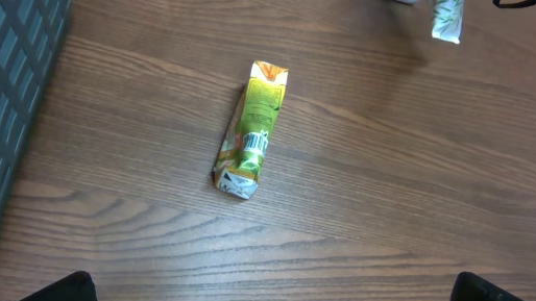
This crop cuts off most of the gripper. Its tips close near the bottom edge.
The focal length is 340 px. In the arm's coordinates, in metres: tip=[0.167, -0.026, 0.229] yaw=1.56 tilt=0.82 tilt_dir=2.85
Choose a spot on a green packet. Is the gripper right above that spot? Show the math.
Green packet: pixel (239, 165)
Going straight down, the gripper lands at: (190, 285)
Error right in the picture: about 0.032 m
Error up in the picture: about 0.104 m
Picture right, in the arm's axes = (cos(yaw), sin(yaw)) = (cos(1.56), sin(1.56)) = (0.011, 1.000)
Picture up, in the arm's axes = (-sin(yaw), cos(yaw)) = (-1.000, 0.011)
Move = error right * picture right + error up * picture up = 0.032 * (0.011, 1.000) + 0.104 * (-1.000, 0.011) = (-0.104, 0.033) m
Goal = tip + move = (0.167, -0.026) + (-0.104, 0.033) = (0.063, 0.007) m
Length of the move = sqrt((-0.104)^2 + 0.033^2) = 0.109 m
Lined up (within 0.02 m)? 0.109 >= 0.02, so no
